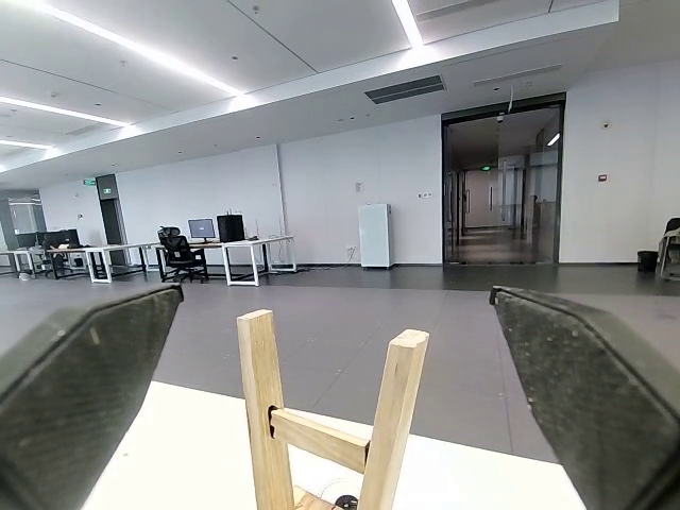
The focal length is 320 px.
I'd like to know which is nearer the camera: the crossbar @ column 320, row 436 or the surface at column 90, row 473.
surface at column 90, row 473
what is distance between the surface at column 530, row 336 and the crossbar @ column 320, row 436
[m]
0.196
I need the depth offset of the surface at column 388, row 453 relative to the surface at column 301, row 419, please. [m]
-0.040
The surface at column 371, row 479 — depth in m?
0.211
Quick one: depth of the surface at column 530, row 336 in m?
0.077
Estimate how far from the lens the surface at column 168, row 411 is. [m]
0.560
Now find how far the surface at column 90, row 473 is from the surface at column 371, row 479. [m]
0.192
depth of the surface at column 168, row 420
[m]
0.536
